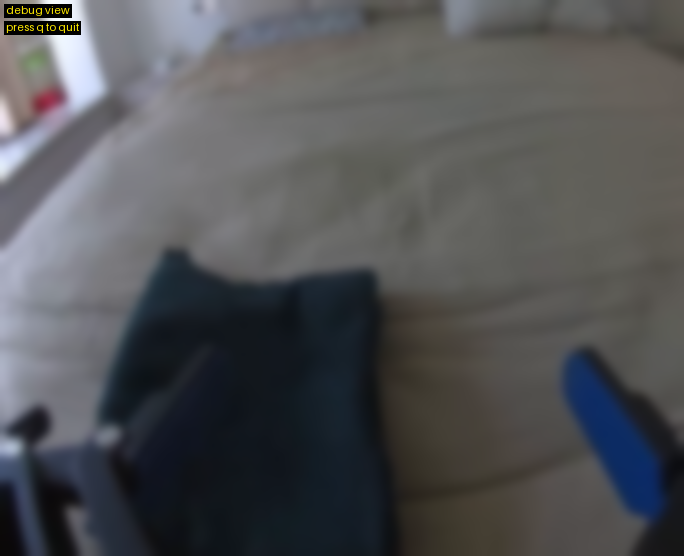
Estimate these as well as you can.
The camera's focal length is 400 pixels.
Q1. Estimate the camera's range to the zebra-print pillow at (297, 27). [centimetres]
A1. 143.2 cm.

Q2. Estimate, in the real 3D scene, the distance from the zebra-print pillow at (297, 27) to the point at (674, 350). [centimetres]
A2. 168.4 cm.

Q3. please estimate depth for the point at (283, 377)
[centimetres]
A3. 30.0 cm.

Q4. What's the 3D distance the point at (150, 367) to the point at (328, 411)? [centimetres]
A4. 15.7 cm.

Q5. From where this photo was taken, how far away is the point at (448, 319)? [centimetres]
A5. 34.1 cm.

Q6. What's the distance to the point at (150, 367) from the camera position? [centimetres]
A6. 30.8 cm.

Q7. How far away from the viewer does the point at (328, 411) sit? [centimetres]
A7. 27.0 cm.

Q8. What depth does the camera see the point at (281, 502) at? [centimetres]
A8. 23.0 cm.

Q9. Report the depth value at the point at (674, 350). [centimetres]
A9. 25.8 cm.

